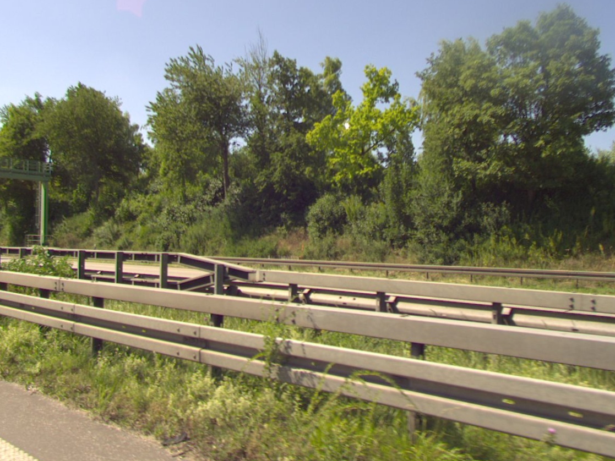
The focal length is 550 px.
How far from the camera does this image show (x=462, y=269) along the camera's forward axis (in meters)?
26.7

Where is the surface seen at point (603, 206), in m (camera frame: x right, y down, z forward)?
(13.72, -1.09, 26.24)

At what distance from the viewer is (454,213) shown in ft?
91.7

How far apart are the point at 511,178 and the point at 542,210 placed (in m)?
3.15

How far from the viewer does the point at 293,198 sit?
3597 centimetres

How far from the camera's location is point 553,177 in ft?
92.3

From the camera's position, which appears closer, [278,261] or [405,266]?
[405,266]

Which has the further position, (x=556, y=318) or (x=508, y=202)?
(x=508, y=202)

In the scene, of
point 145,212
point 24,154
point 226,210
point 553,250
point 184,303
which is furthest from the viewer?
point 24,154

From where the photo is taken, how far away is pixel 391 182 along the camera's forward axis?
30466 mm

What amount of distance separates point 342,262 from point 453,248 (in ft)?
21.0

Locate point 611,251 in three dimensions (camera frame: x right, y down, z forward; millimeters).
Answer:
(13118, 882, 24439)

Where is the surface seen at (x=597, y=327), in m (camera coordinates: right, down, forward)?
(2.66, 0.86, 5.21)

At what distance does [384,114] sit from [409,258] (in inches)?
410

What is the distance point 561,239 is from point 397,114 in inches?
522

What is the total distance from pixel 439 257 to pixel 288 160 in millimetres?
13122

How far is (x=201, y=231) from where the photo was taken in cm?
3988

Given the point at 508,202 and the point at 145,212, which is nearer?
the point at 508,202

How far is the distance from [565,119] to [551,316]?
2252 centimetres

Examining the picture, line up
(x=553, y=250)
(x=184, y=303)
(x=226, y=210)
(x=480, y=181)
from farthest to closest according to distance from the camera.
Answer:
(x=226, y=210) → (x=480, y=181) → (x=553, y=250) → (x=184, y=303)

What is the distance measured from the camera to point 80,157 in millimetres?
58701

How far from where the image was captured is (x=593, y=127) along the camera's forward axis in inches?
979

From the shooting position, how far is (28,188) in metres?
60.6
